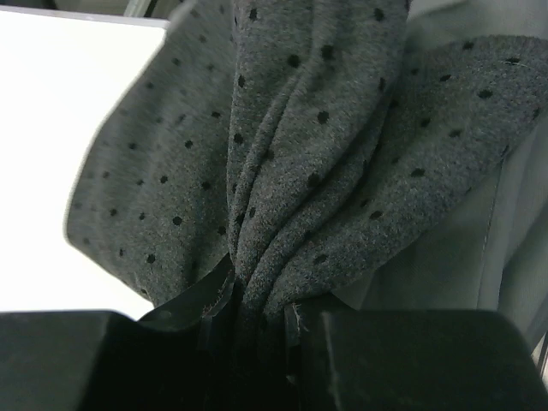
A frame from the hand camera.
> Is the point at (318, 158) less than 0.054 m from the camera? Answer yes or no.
no
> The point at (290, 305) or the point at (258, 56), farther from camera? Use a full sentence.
Between the point at (290, 305) and the point at (258, 56), the one lying at greater depth is the point at (258, 56).
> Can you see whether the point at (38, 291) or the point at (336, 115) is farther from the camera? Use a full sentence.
Of the point at (38, 291) and the point at (336, 115), the camera is farther from the point at (38, 291).
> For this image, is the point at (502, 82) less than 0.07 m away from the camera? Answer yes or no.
no
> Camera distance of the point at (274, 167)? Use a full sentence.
Judging by eye, the point at (274, 167) is 0.104 m from the camera.
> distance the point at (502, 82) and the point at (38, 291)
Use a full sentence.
The distance from the point at (502, 82) to the point at (38, 291) is 0.378 m.
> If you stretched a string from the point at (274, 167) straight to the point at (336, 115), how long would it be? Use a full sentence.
The real-world distance between the point at (274, 167) and the point at (336, 115) is approximately 0.025 m.
